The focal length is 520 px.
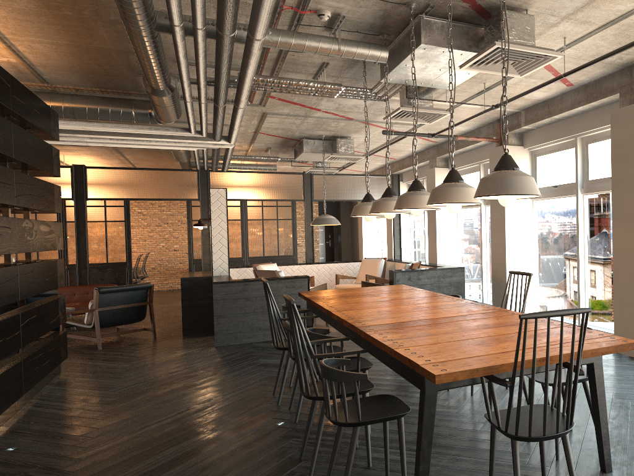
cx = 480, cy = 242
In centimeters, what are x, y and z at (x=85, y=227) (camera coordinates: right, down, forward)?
(-712, -28, 928)

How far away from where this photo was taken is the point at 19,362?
4141 millimetres

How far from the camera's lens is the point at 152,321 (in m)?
7.15

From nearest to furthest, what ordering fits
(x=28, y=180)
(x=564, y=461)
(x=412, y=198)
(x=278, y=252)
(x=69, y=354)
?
(x=564, y=461)
(x=412, y=198)
(x=28, y=180)
(x=69, y=354)
(x=278, y=252)

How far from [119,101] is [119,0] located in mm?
3459

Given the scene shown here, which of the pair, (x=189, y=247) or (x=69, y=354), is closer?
(x=69, y=354)

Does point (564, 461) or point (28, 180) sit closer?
point (564, 461)

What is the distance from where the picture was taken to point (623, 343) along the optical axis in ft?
8.69

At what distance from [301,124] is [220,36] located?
4.68 meters

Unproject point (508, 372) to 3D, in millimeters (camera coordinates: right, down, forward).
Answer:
(144, 650, 2586)

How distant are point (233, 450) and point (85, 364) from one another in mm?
3751

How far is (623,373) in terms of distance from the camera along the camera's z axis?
192 inches

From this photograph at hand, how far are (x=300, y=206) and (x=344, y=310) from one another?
12.4m

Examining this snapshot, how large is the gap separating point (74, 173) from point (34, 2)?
22.5 ft

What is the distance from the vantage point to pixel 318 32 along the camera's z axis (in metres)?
4.37

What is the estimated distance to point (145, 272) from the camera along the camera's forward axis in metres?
13.2

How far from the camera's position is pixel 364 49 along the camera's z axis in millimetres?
4226

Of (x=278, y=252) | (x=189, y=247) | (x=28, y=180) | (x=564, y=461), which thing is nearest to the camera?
(x=564, y=461)

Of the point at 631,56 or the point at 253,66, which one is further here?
the point at 631,56

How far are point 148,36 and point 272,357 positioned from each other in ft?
11.7

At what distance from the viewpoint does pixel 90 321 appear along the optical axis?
6.71 meters

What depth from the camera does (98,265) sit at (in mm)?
10208

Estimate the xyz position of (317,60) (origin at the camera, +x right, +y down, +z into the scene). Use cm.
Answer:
(-160, -180, 507)
